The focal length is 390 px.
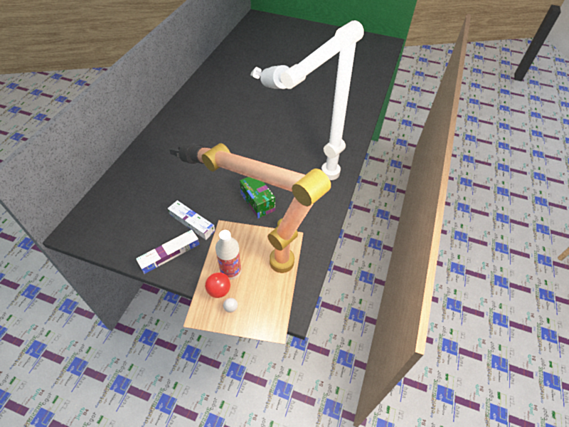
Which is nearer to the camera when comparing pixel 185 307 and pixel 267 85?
pixel 267 85

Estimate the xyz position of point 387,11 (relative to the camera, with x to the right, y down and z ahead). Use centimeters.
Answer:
(55.0, -107.6, 209.7)

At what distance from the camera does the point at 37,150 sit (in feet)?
3.889

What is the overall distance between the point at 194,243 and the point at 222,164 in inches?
12.36

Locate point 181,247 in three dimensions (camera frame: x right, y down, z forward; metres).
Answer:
(-0.333, 0.109, 1.270)

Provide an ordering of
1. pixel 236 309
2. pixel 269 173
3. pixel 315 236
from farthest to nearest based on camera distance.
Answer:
pixel 315 236 > pixel 236 309 > pixel 269 173

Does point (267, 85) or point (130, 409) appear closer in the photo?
point (267, 85)

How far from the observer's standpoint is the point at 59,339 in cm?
185.9

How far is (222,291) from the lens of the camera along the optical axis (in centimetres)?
115.5

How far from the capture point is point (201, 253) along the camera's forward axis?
129.7 cm

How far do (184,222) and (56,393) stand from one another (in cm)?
105.8

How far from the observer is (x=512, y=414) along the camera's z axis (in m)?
1.705

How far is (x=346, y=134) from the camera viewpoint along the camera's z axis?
167.8cm

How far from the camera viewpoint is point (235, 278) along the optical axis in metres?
1.239

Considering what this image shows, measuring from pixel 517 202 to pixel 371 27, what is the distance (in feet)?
4.548

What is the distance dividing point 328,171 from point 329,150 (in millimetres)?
108

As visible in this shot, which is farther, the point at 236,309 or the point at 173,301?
the point at 173,301

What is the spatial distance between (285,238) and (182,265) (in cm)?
37.6

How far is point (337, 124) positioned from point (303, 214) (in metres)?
0.471

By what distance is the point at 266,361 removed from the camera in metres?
1.817

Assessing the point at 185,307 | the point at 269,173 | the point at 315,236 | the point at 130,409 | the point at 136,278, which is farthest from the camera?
the point at 185,307

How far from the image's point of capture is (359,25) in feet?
3.569

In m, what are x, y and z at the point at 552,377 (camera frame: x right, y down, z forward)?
(1.225, 0.750, 1.804)
